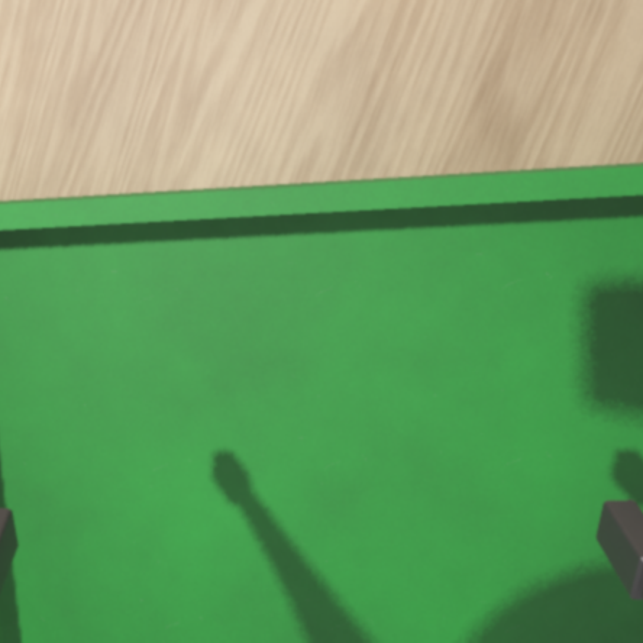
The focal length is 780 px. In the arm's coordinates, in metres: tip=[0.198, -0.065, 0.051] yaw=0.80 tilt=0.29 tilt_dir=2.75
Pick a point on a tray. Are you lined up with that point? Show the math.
Tray: pixel (297, 404)
Where the gripper would land: (317, 379)
Gap right in the picture ≈ -0.006 m
Gap up in the picture ≈ -0.007 m
Picture right, in the arm's axes = (cos(yaw), sin(yaw)) = (cos(0.80), sin(0.80)) = (0.697, 0.717)
Picture up, in the arm's axes = (-sin(yaw), cos(yaw)) = (-0.717, 0.697)
Move = gap right × picture right + gap up × picture up = -0.006 × (0.697, 0.717) + (-0.007) × (-0.717, 0.697) = (0.001, -0.009) m
Target = tip + move = (0.198, -0.065) + (0.001, -0.009) = (0.199, -0.074) m
Length of the move = √(0.001² + (-0.009)²) = 0.009 m
Lined up (within 0.02 m)? 0.009 < 0.02, so yes
